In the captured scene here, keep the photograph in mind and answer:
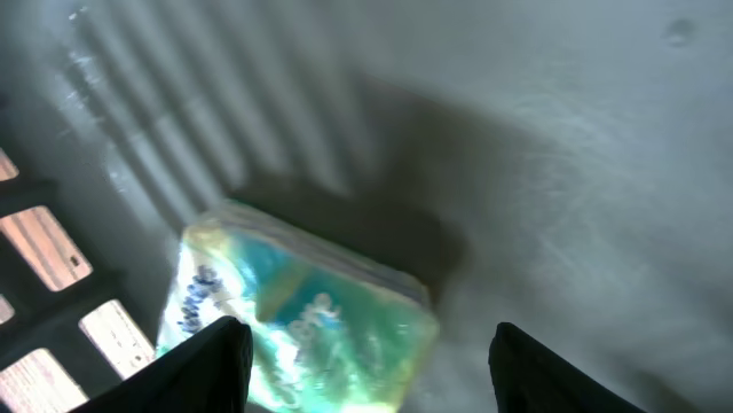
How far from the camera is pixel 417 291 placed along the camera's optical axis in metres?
0.11

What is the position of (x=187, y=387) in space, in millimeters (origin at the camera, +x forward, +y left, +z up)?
(68, 33, -33)

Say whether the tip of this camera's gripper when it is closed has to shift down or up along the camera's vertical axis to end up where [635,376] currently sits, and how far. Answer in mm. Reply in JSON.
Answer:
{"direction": "down", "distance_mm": 22}

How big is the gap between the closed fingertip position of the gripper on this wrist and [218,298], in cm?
4.3

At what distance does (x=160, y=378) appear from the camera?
0.06 meters

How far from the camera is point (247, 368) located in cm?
10.1

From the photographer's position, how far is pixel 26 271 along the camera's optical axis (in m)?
0.10

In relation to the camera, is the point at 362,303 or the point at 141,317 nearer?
the point at 362,303

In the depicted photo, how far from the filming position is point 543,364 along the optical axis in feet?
0.23

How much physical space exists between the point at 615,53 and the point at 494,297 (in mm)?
77

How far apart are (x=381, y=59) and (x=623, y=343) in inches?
4.58

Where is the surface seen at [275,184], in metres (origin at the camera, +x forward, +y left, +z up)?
(0.119, 0.029, 0.007)

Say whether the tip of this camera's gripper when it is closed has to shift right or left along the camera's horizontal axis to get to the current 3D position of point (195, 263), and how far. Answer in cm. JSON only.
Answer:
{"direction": "left", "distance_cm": 4.8}

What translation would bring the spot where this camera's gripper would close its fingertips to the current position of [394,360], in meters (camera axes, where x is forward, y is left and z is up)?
(0.007, -0.008, -0.008)

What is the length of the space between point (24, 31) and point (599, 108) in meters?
0.17

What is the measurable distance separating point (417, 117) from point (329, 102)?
2.6 centimetres

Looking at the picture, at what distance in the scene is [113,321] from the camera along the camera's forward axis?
116 millimetres

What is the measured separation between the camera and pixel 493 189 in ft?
0.36

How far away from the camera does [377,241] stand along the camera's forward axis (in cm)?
12.0

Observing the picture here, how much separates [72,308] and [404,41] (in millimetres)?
124

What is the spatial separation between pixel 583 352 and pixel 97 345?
5.98 inches

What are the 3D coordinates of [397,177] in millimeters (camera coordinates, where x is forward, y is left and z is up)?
(113, -9, 9)

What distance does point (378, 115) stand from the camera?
0.356 ft
